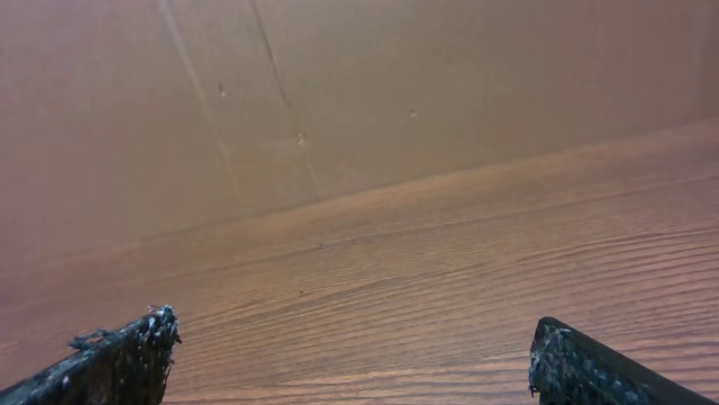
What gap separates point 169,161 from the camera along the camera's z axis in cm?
65.4

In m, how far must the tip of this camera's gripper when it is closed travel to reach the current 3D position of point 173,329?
0.047

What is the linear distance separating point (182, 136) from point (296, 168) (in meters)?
0.204

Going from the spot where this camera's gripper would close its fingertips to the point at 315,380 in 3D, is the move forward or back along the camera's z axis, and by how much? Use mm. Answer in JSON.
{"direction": "forward", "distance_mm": 219}

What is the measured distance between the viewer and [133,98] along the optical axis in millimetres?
612

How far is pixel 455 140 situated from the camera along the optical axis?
0.596m

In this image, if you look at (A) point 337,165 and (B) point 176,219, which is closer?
(A) point 337,165

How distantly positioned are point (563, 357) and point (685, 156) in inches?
21.42

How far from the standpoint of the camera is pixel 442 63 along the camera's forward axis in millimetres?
550

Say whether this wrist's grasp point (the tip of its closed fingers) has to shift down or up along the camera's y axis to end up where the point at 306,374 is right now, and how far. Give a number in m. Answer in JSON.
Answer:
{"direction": "down", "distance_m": 0.119}

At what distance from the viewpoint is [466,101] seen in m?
0.570

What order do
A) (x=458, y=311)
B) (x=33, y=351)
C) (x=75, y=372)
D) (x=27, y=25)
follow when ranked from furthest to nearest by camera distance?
(x=27, y=25) → (x=33, y=351) → (x=458, y=311) → (x=75, y=372)

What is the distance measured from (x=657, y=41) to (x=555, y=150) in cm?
19.4

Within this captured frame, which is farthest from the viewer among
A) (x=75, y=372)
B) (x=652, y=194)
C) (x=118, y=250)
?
(x=118, y=250)

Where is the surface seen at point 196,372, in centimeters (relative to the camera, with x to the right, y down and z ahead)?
(-16.0, 17.1, 36.1)

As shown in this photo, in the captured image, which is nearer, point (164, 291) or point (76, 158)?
point (164, 291)

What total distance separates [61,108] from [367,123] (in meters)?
0.534

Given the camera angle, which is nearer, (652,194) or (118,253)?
(652,194)

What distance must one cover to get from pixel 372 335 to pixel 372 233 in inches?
7.22

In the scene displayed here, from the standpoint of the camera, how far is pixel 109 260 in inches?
26.78

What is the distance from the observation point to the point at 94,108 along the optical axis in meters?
0.624

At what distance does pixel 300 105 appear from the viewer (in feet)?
1.952

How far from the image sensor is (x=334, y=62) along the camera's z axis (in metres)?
0.563

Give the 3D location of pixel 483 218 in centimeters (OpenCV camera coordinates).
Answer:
(16.2, 2.3, 46.6)

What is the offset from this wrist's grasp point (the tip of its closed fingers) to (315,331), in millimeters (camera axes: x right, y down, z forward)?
(-41, 96, 272)

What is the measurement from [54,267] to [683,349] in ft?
3.169

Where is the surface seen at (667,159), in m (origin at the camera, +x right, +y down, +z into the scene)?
(0.407, -0.054, 0.473)
